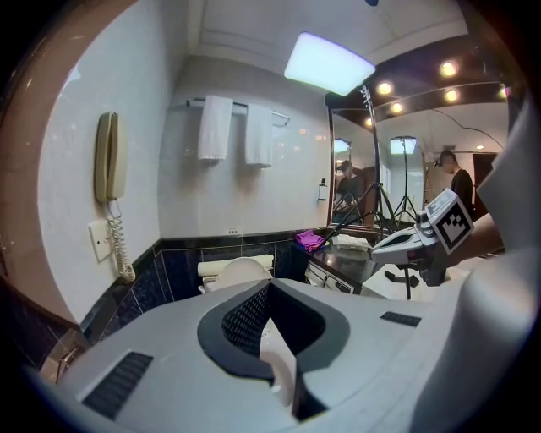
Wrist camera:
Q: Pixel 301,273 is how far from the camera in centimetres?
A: 79.1 centimetres
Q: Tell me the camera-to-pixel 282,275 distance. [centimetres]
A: 90.3 centimetres
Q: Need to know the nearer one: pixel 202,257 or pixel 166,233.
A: Pixel 166,233
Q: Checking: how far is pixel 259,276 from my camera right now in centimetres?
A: 59.2 centimetres
